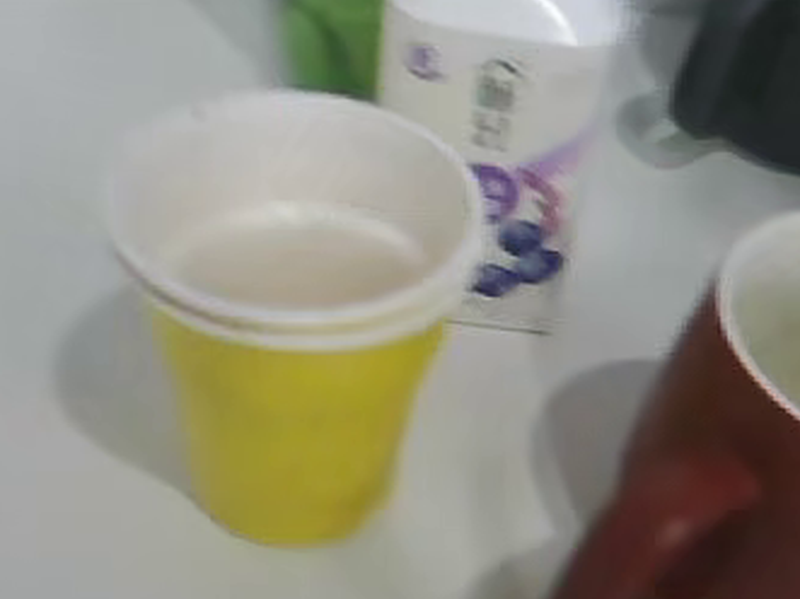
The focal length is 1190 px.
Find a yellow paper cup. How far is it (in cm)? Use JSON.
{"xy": [296, 387], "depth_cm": 22.7}
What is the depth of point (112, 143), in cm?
36.3
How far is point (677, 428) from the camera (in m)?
0.243
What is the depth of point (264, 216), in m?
0.265
